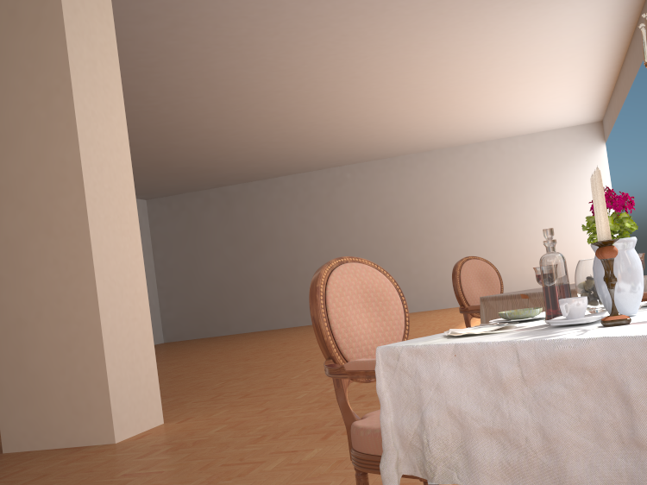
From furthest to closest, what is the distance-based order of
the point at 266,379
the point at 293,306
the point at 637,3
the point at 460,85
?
the point at 293,306, the point at 460,85, the point at 637,3, the point at 266,379

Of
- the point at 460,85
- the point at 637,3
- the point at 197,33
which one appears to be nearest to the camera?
the point at 197,33

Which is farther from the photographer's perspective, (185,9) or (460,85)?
(460,85)

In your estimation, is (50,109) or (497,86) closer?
(50,109)

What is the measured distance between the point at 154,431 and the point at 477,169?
14735 mm

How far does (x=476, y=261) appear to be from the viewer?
16.4ft

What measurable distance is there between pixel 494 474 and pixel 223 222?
64.3ft

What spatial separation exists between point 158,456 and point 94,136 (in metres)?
2.32

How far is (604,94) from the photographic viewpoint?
49.8ft

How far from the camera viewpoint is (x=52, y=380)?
531 centimetres

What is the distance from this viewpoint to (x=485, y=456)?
1.57m

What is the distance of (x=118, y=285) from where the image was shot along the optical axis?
548 cm

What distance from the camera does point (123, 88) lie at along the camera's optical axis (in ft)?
35.7

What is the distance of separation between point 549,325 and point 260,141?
14.2 m

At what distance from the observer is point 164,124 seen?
1323 centimetres

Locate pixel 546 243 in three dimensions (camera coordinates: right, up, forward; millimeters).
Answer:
(526, -3, 1782)

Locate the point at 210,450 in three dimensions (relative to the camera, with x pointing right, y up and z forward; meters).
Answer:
(-0.65, -1.20, 4.42)

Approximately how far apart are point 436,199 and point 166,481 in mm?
16040

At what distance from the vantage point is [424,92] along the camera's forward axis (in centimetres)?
1323

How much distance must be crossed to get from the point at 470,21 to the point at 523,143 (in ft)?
30.8

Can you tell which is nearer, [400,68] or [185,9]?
[185,9]

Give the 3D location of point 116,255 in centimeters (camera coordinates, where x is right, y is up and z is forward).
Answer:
(-147, -9, 552)

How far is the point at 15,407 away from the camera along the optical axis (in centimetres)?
539
